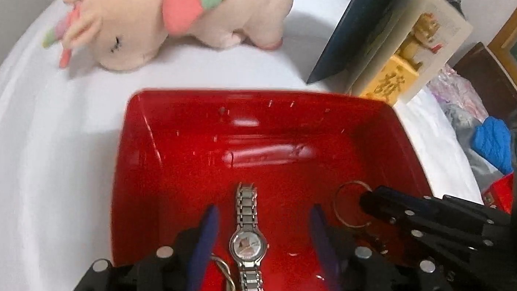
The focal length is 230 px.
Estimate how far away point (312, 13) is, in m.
0.449
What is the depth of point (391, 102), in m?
0.310
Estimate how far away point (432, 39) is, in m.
0.219
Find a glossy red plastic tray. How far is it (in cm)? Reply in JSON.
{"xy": [188, 146], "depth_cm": 20.6}
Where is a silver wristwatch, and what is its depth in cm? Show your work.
Pixel: (248, 244)
Edges: (230, 238), (265, 238)
Span in the image = 265 - 230 = 35 px
Real span ≈ 2.8 cm
Depth = focal length * real span / span in the image = 230 * 2.8 / 35 = 18.4 cm
